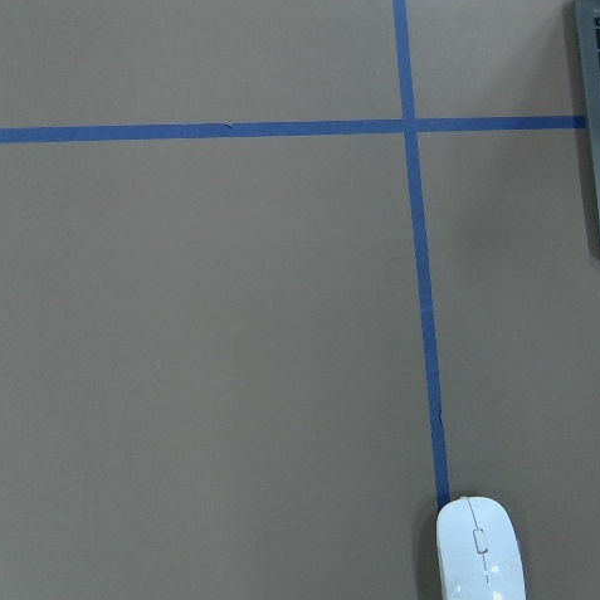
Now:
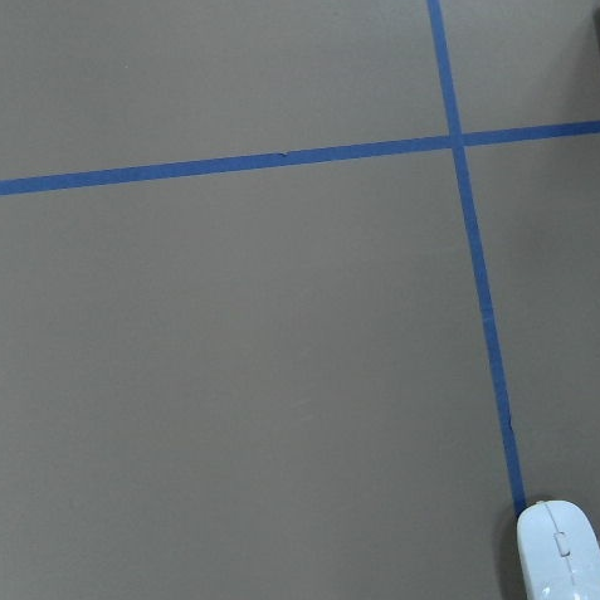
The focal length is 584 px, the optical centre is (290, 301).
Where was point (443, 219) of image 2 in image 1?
[389, 204]
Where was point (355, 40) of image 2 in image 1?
[312, 14]
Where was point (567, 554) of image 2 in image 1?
[485, 551]
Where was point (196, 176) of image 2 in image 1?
[136, 141]
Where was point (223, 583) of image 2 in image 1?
[133, 555]
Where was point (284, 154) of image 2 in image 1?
[230, 125]
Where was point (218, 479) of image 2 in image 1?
[135, 451]
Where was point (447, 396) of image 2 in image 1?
[378, 384]
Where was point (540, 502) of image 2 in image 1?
[463, 497]
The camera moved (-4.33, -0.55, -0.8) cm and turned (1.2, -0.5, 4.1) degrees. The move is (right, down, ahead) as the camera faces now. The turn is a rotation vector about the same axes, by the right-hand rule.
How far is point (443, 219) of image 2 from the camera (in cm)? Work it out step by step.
Same point in image 1: (389, 204)
Lens distortion: small
Corrected for the turn = (389, 204) rotated by (-1.2, 0.5, -4.1) degrees = (387, 209)
Shift in x = 387 − 443 = -56 px
Pixels from centre = 387 − 290 = 97 px
Depth = (focal length × move right − pixels from centre × move ahead) ÷ shift = (584 × (-4.33) − 97 × (-0.8)) ÷ (-56) = (-2528.72 − (-77.6)) ÷ (-56) = -2451.12 ÷ (-56) = 43.8 cm
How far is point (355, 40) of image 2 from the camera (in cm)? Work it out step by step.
Same point in image 1: (312, 14)
Lens distortion: small
Corrected for the turn = (312, 14) rotated by (-1.2, 0.5, -4.1) degrees = (297, 28)
Shift in x = 297 − 355 = -58 px
Pixels from centre = 297 − 290 = 7 px
Depth = (focal length × move right − pixels from centre × move ahead) ÷ shift = (584 × (-4.33) − 7 × (-0.8)) ÷ (-58) = (-2528.72 − (-5.6)) ÷ (-58) = -2523.12 ÷ (-58) = 43.5 cm
